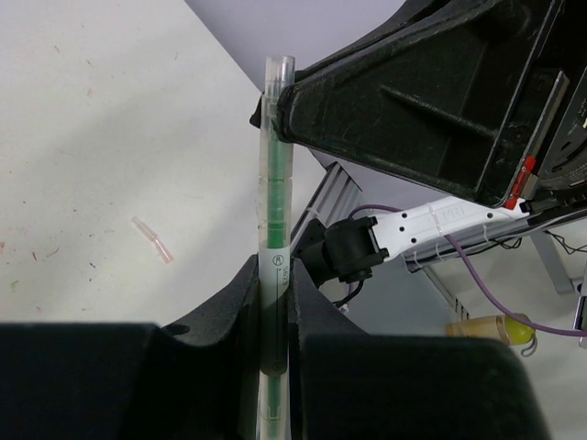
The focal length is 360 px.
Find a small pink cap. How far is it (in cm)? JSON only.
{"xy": [153, 238], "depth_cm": 43.8}
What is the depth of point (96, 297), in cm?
37.0
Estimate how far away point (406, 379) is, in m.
0.032
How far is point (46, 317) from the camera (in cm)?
33.5
